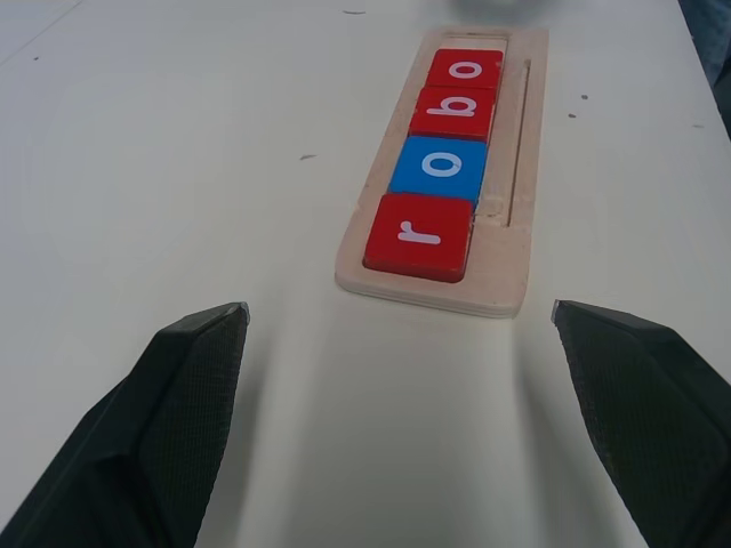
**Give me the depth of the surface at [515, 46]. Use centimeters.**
The depth is 21.5 cm.

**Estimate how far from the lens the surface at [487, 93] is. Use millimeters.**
Close to 183 mm.

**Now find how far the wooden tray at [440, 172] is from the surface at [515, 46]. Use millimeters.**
~106 mm

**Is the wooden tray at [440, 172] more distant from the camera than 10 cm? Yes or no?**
yes

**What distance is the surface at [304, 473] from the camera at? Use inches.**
It's about 4.5 in away.

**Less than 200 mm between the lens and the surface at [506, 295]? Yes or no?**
yes

